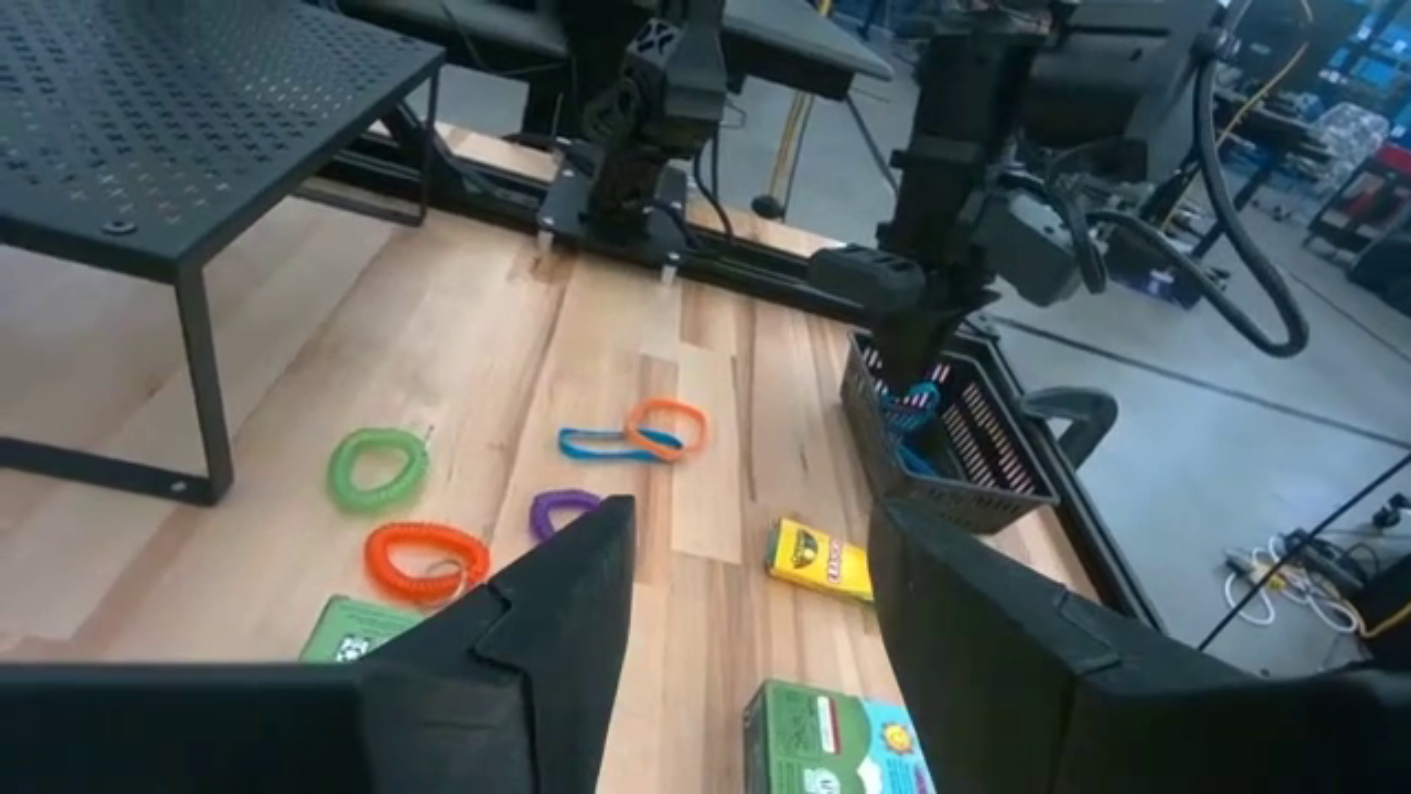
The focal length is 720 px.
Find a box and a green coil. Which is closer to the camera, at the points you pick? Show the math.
Box: pixel (830, 742), depth ~ 30.1 cm
Green coil: pixel (360, 499), depth ~ 34.9 cm
Comparison: 30.1 < 34.9
Closer to the camera: box
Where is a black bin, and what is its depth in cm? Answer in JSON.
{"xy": [986, 444], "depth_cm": 51.7}
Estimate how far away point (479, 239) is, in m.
0.58
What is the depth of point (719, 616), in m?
0.37
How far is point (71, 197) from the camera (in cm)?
25.1
